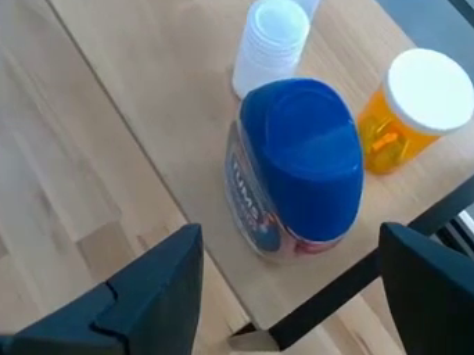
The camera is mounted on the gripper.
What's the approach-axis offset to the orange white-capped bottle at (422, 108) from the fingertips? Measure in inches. 4.3
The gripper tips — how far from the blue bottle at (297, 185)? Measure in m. 0.054
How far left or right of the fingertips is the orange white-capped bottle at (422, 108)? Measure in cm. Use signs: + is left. -6.7
